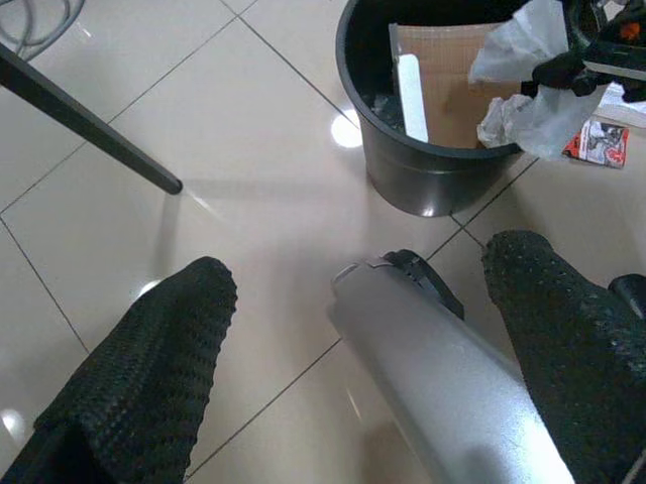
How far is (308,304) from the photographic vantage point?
2.050ft

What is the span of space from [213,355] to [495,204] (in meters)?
0.60

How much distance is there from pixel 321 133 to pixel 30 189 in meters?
0.53

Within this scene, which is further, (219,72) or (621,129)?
(219,72)

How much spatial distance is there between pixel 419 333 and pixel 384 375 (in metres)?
0.03

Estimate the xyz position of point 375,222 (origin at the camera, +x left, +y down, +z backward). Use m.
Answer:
(-0.074, -0.033, -0.640)

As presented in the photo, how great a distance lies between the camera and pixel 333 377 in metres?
0.60

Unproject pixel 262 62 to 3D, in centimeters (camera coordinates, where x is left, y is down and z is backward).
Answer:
(11.7, -32.6, -73.2)

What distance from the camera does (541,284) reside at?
7.8cm

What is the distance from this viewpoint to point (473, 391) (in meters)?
0.16

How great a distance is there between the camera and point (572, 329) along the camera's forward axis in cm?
6.9

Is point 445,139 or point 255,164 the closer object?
point 445,139

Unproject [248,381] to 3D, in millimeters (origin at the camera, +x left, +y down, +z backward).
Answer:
(118, 205, -610)

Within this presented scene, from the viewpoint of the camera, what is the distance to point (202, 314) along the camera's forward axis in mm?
84

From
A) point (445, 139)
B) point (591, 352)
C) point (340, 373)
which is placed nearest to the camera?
point (591, 352)

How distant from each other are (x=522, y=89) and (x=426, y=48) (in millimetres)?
125

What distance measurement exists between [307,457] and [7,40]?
95.3cm

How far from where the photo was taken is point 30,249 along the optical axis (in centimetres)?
70.5

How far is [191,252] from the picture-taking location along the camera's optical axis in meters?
0.67

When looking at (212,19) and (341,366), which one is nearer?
(341,366)

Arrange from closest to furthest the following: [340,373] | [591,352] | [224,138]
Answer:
[591,352]
[340,373]
[224,138]

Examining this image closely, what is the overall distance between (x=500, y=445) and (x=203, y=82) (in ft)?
2.46

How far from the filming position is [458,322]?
20.6cm
